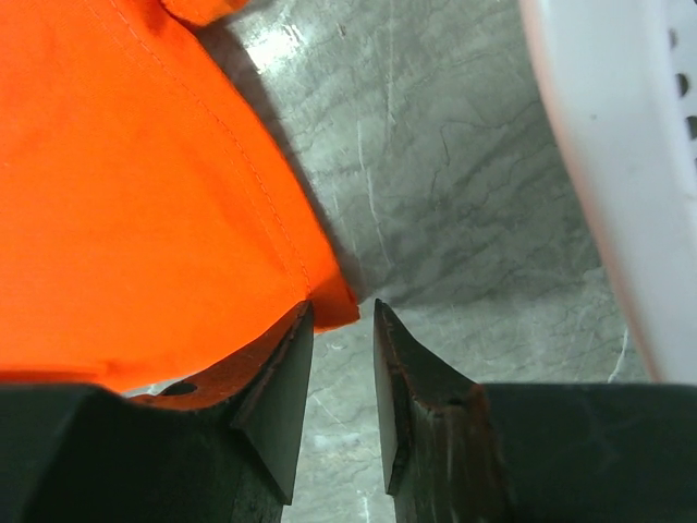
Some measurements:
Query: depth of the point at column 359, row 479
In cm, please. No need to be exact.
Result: About 21 centimetres from the camera.
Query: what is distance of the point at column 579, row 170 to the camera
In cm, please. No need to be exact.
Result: Roughly 12 centimetres.
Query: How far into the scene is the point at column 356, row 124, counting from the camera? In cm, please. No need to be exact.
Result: Estimated at 13 centimetres.
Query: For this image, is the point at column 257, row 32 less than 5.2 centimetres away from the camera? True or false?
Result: False.
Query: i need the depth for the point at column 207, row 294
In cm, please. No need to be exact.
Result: 16 centimetres from the camera.
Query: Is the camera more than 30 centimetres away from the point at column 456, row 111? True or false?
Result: False.
